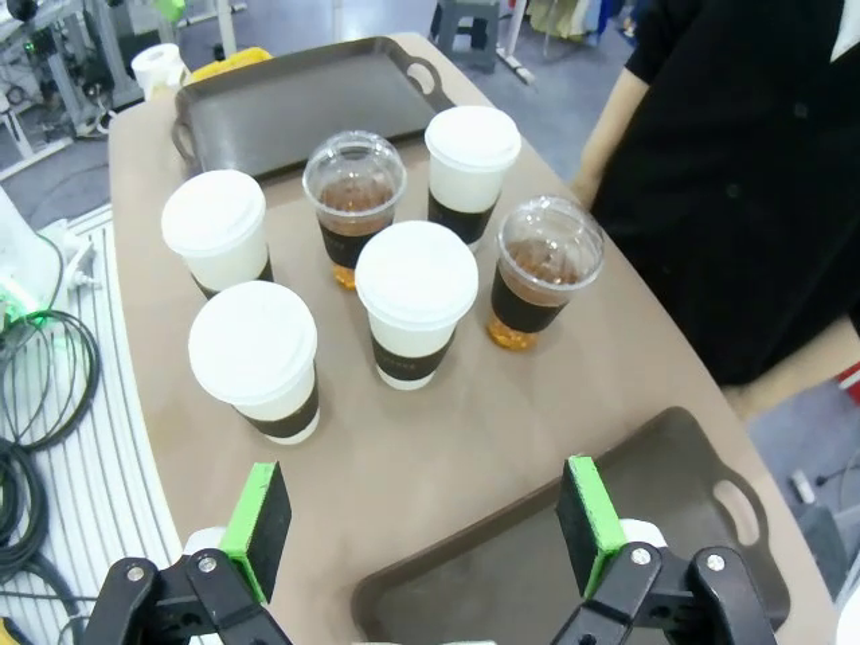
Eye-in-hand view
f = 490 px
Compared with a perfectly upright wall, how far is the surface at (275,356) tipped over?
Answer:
86°
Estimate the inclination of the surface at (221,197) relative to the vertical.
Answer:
85°
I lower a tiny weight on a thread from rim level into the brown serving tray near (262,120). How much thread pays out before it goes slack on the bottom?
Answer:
2.5cm
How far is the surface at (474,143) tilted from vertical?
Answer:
84°
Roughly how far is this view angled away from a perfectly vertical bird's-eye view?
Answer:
30°
